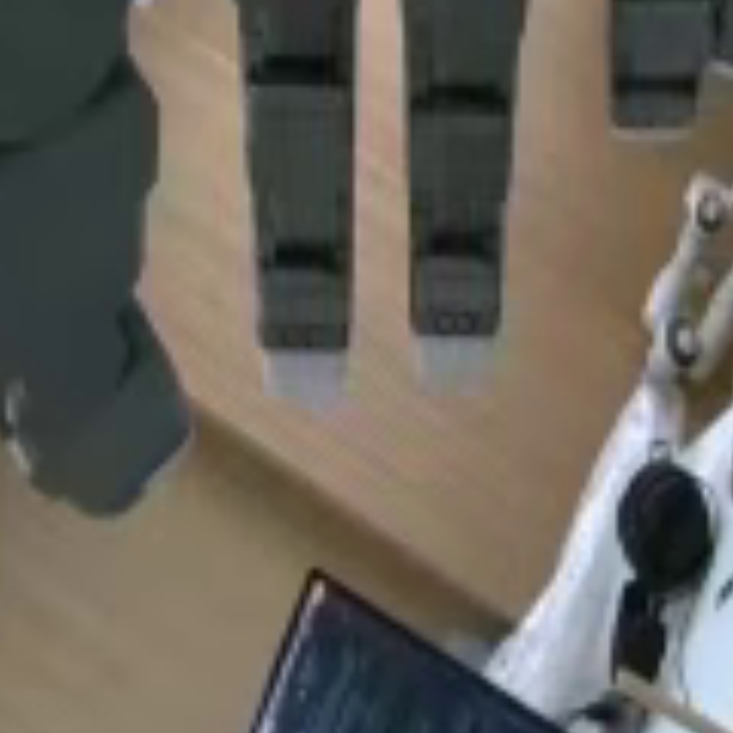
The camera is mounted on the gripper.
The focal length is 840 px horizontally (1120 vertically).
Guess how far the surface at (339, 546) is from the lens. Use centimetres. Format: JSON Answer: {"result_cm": 270.1}
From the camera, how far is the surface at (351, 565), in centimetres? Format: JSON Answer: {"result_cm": 268.2}
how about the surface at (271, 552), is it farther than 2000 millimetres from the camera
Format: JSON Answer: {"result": true}
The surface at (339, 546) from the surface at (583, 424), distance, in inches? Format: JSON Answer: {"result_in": 32.8}
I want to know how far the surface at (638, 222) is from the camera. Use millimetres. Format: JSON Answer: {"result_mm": 2997}
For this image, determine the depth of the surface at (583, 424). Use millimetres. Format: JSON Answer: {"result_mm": 2618}
